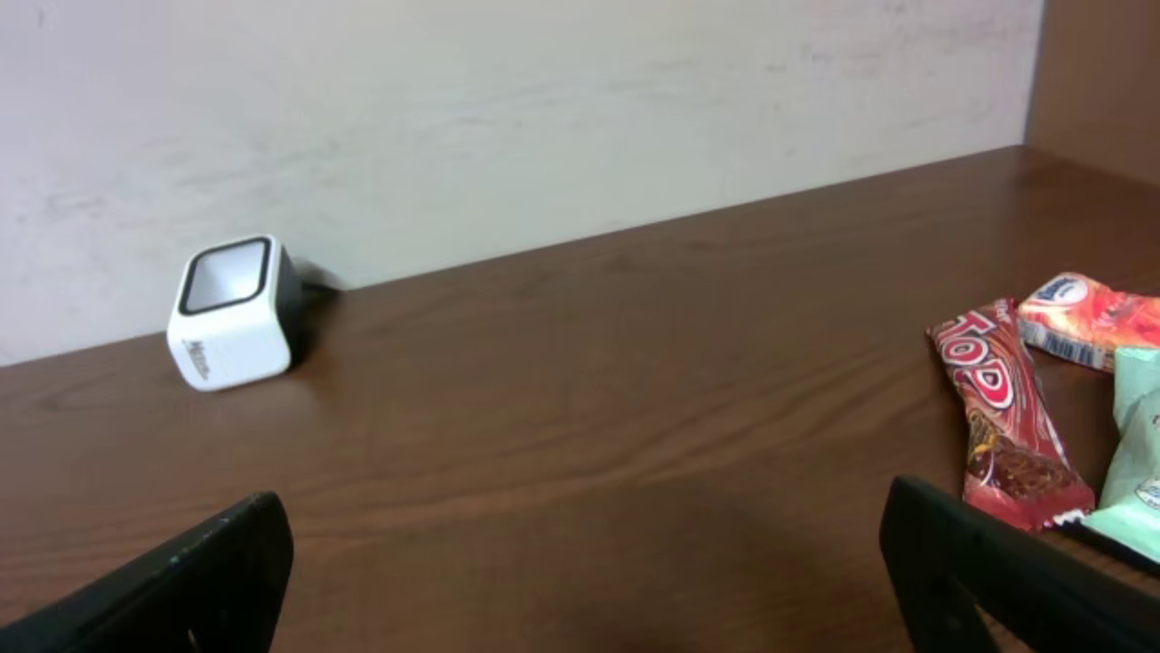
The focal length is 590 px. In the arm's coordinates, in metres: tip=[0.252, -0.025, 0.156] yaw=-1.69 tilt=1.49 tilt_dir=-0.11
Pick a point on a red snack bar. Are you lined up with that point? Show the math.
Red snack bar: pixel (1001, 436)
Going straight down, the gripper lands: below the picture
Offset right in the picture ≈ 0.176 m
Offset up in the picture ≈ 0.148 m
Picture right, in the arm's axes = (cos(yaw), sin(yaw)) = (cos(-1.69), sin(-1.69)) = (-0.119, -0.993)
Picture up, in the arm's axes = (-sin(yaw), cos(yaw)) = (0.993, -0.119)
Move = offset right · picture right + offset up · picture up = 0.176 · (-0.119, -0.993) + 0.148 · (0.993, -0.119) = (0.126, -0.192) m
New position = tip + move = (0.252, -0.025) + (0.126, -0.192) = (0.378, -0.217) m
Length of the move = √(0.126² + (-0.192)²) = 0.230 m
Lined up (within 0.02 m)? 0.230 ≥ 0.02, so no
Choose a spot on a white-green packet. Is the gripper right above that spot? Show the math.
White-green packet: pixel (1142, 456)
Going straight down, the gripper lands: below the picture
Offset right in the picture ≈ 0.210 m
Offset up in the picture ≈ 0.117 m
Picture right, in the arm's axes = (cos(yaw), sin(yaw)) = (cos(-1.69), sin(-1.69)) = (-0.119, -0.993)
Picture up, in the arm's axes = (-sin(yaw), cos(yaw)) = (0.993, -0.119)
Move = offset right · picture right + offset up · picture up = 0.210 · (-0.119, -0.993) + 0.117 · (0.993, -0.119) = (0.091, -0.222) m
New position = tip + move = (0.252, -0.025) + (0.091, -0.222) = (0.343, -0.247) m
Length of the move = √(0.091² + (-0.222)²) = 0.240 m
Lined up (within 0.02 m)? 0.240 ≥ 0.02, so no
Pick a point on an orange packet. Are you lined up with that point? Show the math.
Orange packet: pixel (1092, 321)
Going straight down, the gripper lands: below the picture
Offset right in the picture ≈ 0.269 m
Offset up in the picture ≈ 0.223 m
Picture right, in the arm's axes = (cos(yaw), sin(yaw)) = (cos(-1.69), sin(-1.69)) = (-0.119, -0.993)
Picture up, in the arm's axes = (-sin(yaw), cos(yaw)) = (0.993, -0.119)
Move = offset right · picture right + offset up · picture up = 0.269 · (-0.119, -0.993) + 0.223 · (0.993, -0.119) = (0.189, -0.294) m
New position = tip + move = (0.252, -0.025) + (0.189, -0.294) = (0.441, -0.319) m
Length of the move = √(0.189² + (-0.294)²) = 0.350 m
Lined up (within 0.02 m)? 0.350 ≥ 0.02, so no
